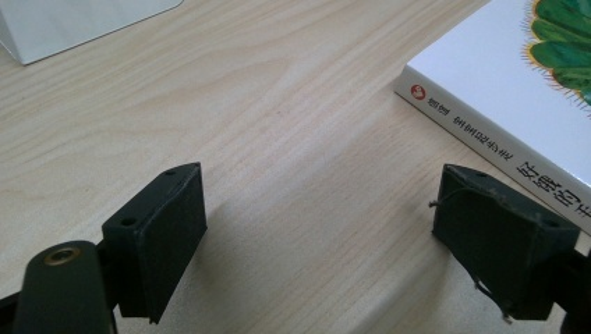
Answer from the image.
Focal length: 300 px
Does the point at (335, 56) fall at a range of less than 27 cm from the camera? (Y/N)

Y

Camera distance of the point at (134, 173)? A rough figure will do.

11 cm

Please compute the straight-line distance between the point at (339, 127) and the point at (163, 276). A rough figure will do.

8 cm

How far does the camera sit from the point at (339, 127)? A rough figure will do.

12 cm

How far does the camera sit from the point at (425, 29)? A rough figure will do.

15 cm

